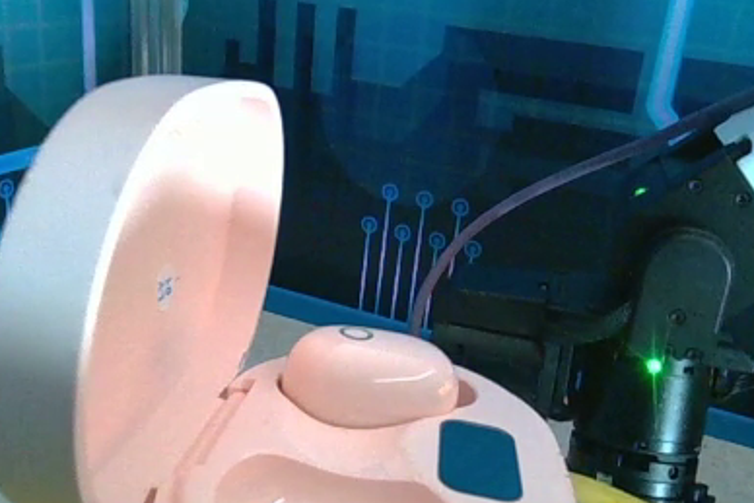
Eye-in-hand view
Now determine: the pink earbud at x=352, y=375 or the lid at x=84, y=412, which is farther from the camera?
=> The pink earbud, by depth.
